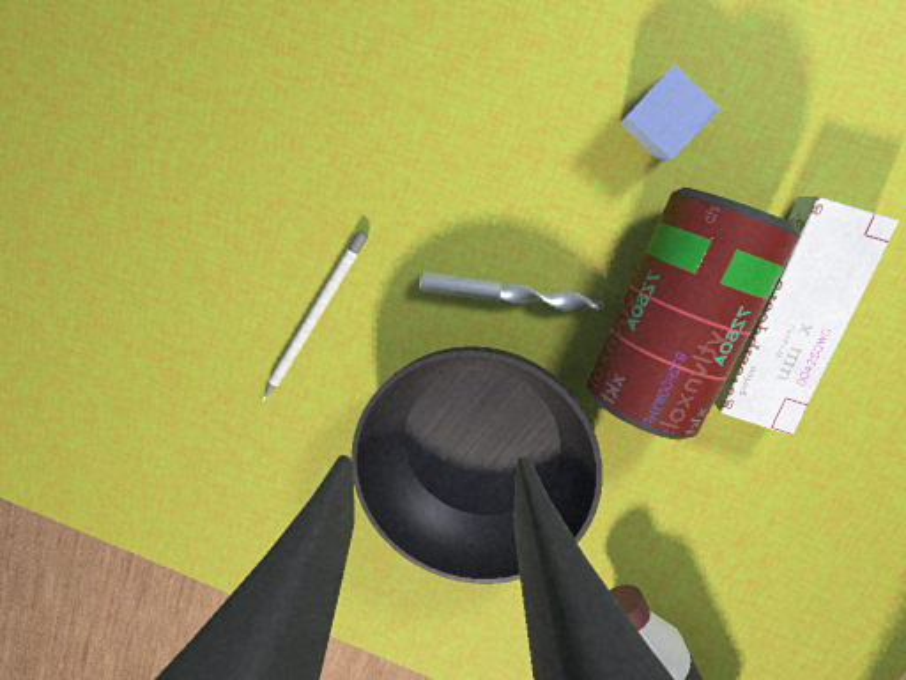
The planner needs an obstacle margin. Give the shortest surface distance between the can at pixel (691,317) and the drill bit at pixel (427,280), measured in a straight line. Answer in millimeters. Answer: 10 millimetres
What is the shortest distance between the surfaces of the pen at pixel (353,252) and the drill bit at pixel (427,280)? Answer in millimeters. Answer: 41 millimetres
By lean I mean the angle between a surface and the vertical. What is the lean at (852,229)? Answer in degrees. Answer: 90°
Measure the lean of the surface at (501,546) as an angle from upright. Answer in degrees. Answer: 30°
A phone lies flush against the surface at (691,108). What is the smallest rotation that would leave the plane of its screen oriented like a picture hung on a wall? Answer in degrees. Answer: 90°
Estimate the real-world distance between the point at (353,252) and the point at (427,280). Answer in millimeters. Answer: 51 millimetres
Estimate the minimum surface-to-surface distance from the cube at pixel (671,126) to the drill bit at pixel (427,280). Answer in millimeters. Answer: 83 millimetres
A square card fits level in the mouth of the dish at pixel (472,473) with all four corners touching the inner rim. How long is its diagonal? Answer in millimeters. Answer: 143 millimetres
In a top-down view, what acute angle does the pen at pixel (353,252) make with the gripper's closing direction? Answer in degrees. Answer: 57°
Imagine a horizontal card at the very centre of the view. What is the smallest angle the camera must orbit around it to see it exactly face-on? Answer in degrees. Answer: 17°
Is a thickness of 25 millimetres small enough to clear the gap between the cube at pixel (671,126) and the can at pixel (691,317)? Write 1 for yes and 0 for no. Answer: 0
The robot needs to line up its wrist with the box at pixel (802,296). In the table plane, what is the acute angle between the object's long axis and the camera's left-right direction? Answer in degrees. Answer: 74°
